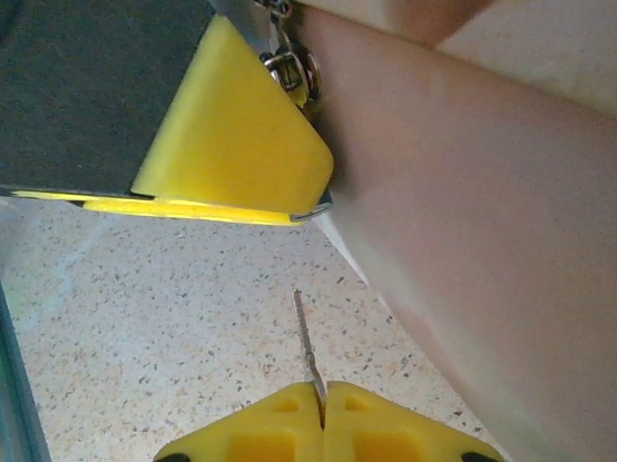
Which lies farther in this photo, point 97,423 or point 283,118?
point 97,423

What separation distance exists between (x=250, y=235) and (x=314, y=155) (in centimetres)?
18.2

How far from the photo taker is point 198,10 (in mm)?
77

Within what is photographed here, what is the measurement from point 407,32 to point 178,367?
0.741 feet

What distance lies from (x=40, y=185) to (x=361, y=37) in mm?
63

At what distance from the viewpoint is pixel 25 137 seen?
2.94 inches

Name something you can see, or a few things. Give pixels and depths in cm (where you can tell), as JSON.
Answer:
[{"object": "padlock", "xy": [291, 68], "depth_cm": 10.4}, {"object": "key", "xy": [306, 341]}]

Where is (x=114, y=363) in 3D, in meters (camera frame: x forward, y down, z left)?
(0.266, 0.081, 0.119)

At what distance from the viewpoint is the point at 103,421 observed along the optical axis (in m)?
0.246

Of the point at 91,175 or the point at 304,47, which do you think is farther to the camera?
the point at 304,47

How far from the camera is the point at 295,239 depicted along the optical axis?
0.840ft

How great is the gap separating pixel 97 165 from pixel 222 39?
0.101 ft

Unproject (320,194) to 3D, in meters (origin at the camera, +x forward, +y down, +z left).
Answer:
(0.101, -0.008, -0.003)

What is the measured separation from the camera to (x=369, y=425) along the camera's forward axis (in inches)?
2.77

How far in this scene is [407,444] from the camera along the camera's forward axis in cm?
7.0

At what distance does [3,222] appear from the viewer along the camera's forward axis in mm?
423

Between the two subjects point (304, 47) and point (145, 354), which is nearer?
point (304, 47)

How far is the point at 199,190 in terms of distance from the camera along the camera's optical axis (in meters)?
0.080
